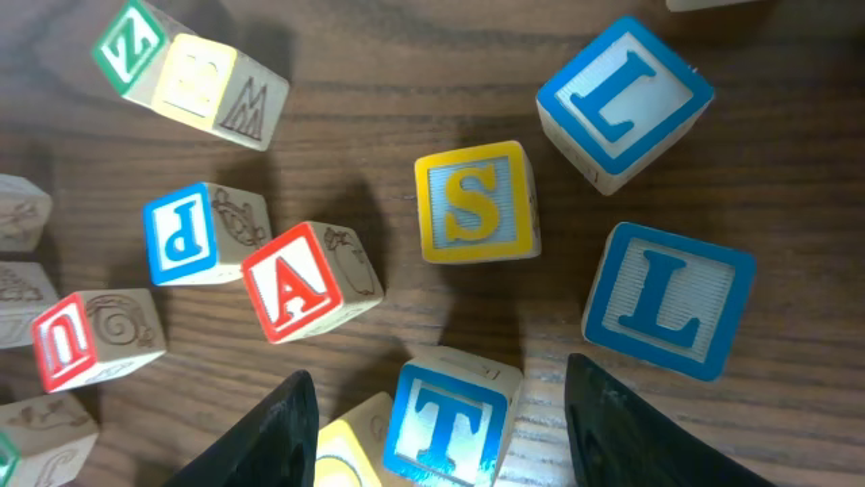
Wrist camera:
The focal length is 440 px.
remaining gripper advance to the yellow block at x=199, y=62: 3.6 in.
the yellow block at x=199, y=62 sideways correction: Left: 3.2 in.
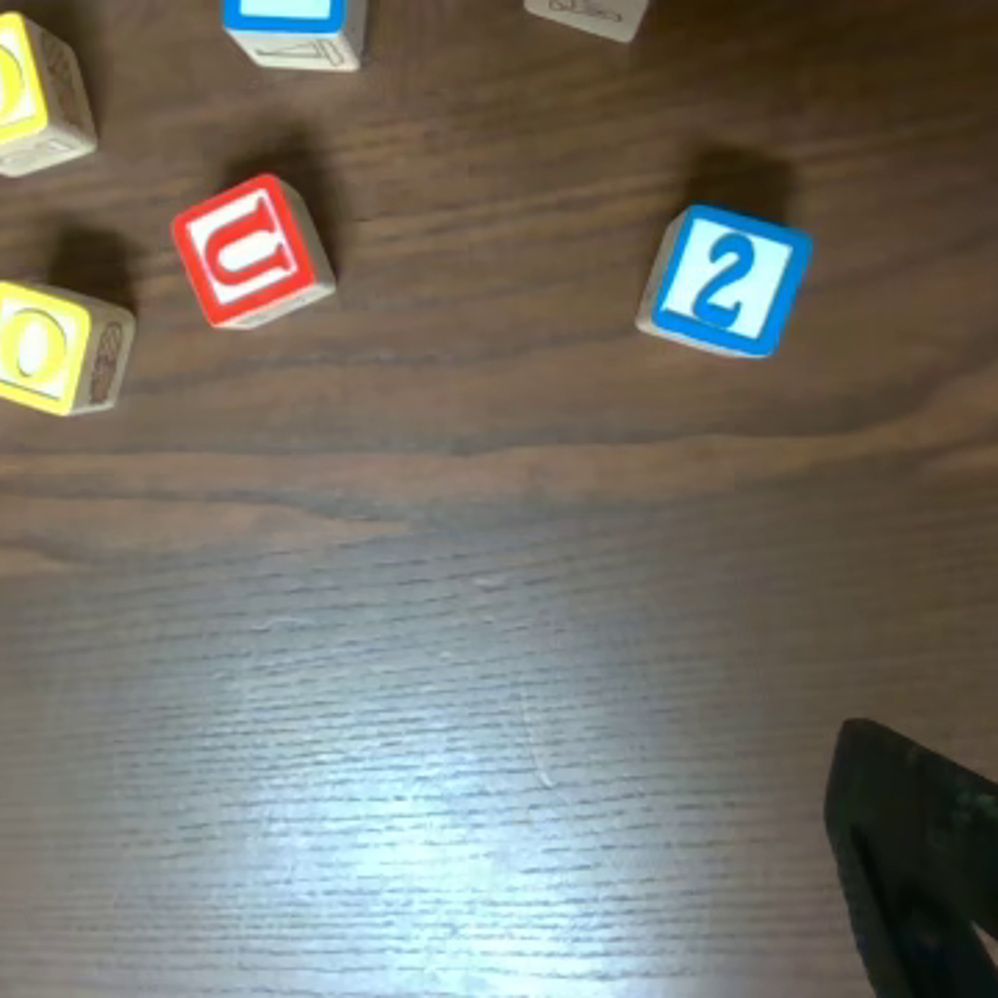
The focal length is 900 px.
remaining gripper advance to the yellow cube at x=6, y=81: 7.0 in.
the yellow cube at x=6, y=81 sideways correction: Left: 3.7 in.
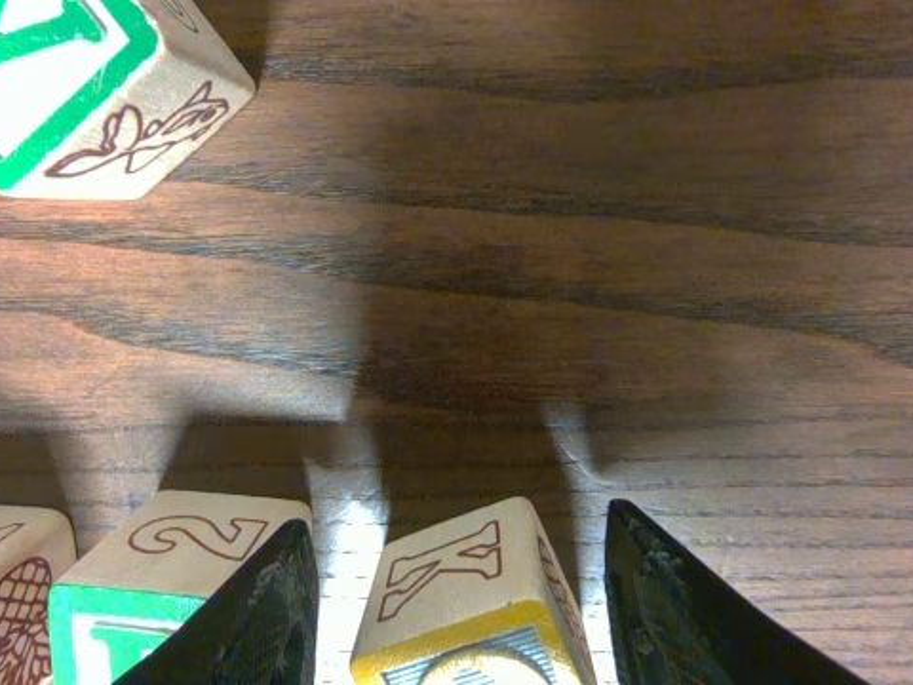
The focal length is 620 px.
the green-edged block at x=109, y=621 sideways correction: Left: 1.8 in.
